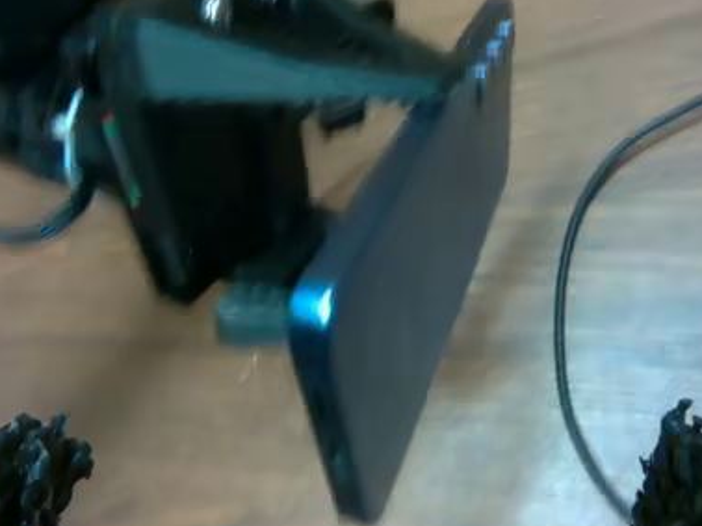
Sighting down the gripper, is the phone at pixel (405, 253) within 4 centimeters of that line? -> yep
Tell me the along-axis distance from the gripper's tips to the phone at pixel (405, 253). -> About 4.3 centimeters, forward only.
